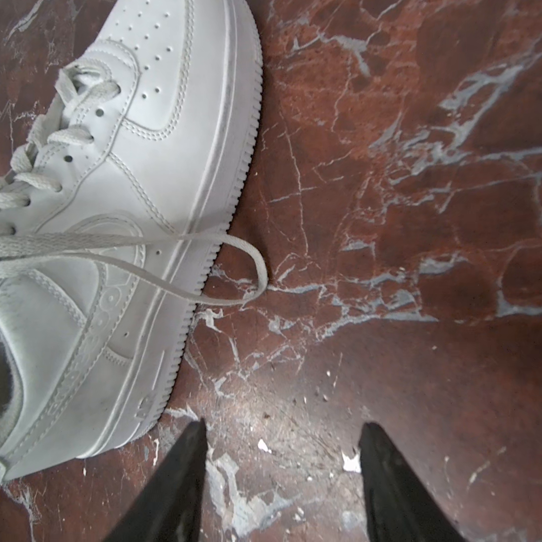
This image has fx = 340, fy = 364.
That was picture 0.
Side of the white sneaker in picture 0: left.
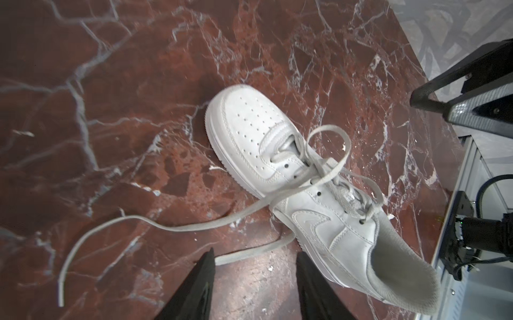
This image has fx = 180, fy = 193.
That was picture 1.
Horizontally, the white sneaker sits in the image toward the right.
